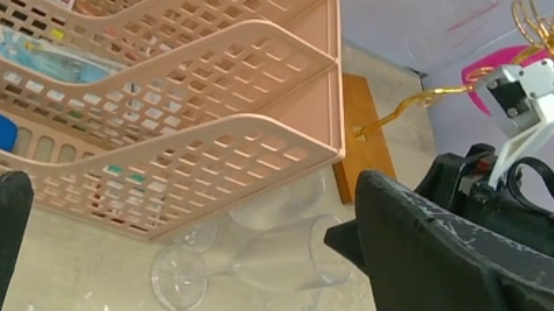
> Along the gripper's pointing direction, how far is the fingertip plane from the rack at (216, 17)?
30.7 centimetres
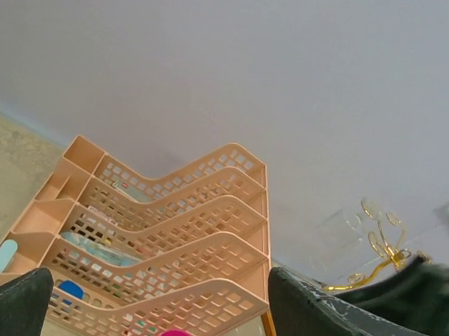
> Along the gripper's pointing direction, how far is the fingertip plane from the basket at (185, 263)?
22.2 centimetres
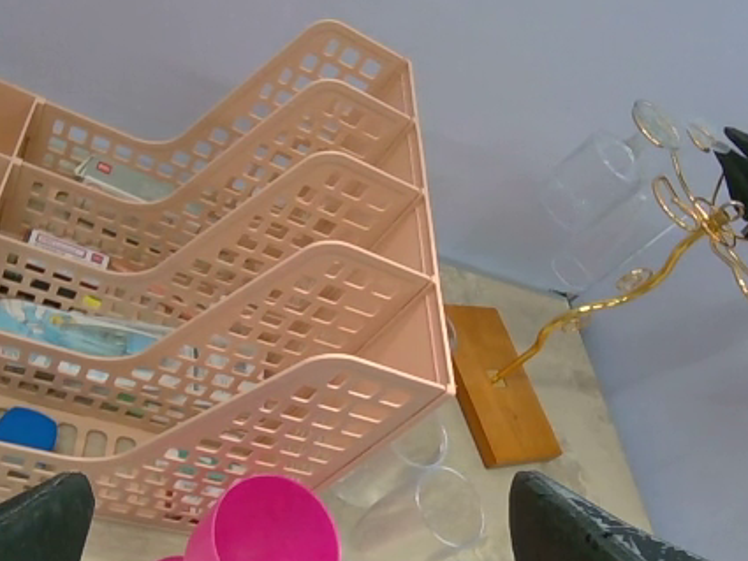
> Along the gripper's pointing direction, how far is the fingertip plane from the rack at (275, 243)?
32.7 centimetres
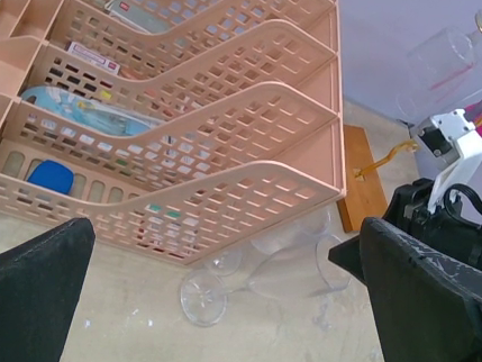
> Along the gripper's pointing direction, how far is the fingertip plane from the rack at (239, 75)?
30.9 centimetres
